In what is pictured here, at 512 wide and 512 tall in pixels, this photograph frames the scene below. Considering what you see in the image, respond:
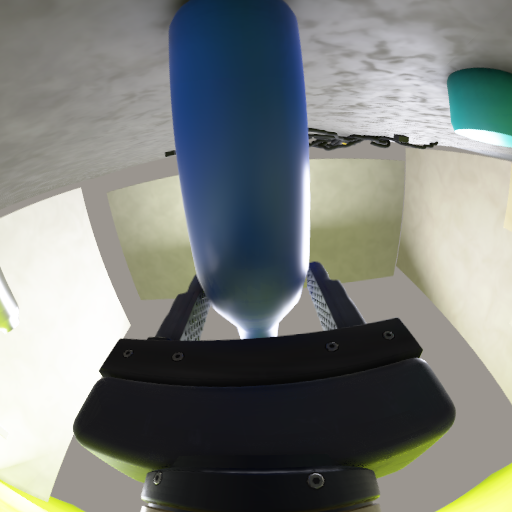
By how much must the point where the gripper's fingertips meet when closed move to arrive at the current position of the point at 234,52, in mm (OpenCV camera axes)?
(-10, -96, -100)

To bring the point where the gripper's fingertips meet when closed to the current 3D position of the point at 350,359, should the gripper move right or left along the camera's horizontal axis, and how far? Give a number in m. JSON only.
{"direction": "right", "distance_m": 0.026}

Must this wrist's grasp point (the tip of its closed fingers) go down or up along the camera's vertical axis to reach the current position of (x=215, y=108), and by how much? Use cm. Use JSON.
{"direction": "up", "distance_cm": 7.4}

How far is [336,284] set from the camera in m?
0.124

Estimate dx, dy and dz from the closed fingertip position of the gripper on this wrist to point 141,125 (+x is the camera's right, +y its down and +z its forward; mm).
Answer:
(-203, -247, 157)

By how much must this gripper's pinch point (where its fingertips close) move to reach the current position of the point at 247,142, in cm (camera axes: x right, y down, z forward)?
(-0.5, -6.1, -8.3)

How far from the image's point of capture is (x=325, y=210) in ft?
13.223

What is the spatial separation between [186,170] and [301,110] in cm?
5.9

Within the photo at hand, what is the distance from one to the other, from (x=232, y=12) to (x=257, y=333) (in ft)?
0.585

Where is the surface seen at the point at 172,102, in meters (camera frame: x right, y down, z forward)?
(-0.039, -0.072, 0.086)

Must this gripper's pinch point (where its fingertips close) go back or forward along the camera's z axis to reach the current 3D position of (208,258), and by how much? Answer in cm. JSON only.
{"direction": "back", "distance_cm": 5.5}

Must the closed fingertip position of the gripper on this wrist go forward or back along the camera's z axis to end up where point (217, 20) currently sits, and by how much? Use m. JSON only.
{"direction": "back", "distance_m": 0.108}

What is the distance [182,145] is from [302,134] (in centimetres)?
5.4

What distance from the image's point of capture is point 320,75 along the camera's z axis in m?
0.192

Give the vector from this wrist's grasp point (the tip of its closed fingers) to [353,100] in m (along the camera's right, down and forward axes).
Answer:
(0.163, -0.280, 0.135)

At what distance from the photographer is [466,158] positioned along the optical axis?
5.782ft

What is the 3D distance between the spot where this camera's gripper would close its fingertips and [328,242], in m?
4.384

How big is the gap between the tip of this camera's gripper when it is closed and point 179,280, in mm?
4813

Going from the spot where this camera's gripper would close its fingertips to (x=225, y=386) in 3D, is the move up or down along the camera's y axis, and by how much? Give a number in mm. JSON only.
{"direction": "down", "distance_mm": 21}

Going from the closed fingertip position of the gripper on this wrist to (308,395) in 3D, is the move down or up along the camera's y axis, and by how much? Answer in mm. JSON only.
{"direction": "down", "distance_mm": 19}
